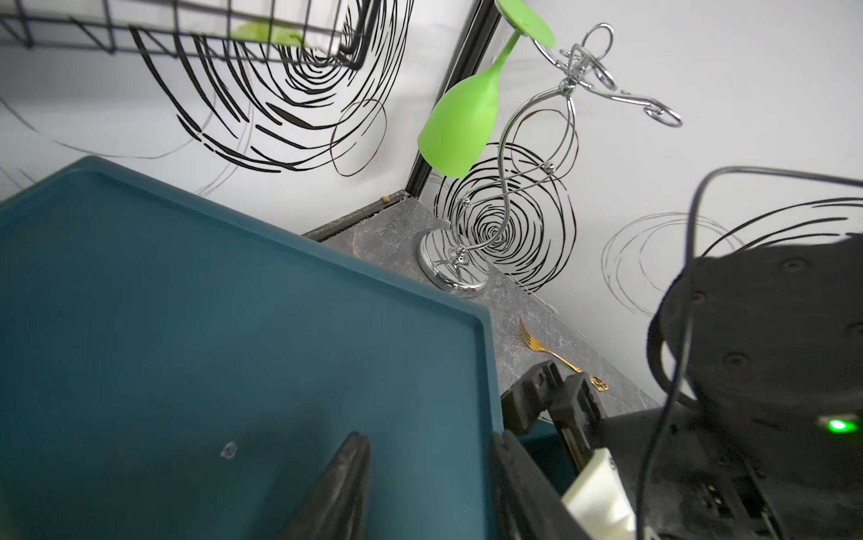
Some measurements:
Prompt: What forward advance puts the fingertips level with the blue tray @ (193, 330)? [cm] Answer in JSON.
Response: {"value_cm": 2.8}

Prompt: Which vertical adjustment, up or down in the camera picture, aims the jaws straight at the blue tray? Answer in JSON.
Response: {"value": "up"}

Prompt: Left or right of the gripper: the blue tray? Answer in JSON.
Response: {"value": "left"}

